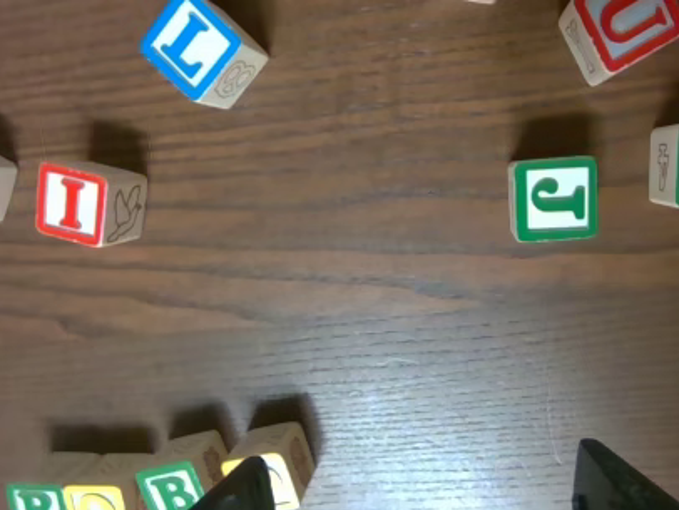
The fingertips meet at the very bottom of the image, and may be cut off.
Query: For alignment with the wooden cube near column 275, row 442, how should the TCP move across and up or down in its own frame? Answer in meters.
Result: left 0.062 meters / down 0.092 meters
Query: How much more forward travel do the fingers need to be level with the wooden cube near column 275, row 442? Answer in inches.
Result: 5.0 inches
